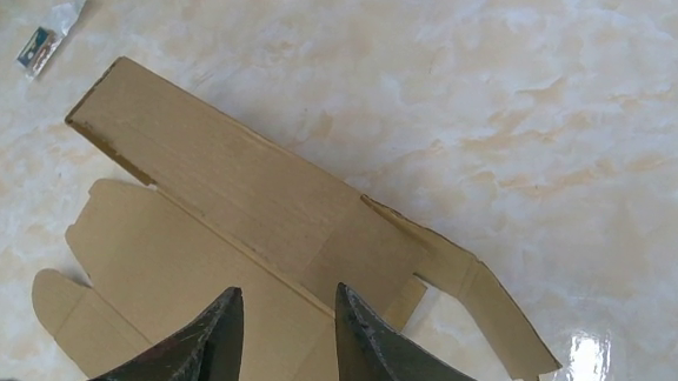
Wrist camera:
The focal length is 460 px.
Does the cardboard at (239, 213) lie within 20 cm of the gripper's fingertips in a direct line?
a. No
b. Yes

b

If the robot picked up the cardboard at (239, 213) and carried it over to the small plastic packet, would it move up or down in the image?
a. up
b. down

a

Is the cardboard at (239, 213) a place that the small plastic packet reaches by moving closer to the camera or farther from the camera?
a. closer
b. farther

a

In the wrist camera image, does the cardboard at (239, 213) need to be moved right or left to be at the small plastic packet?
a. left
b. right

a

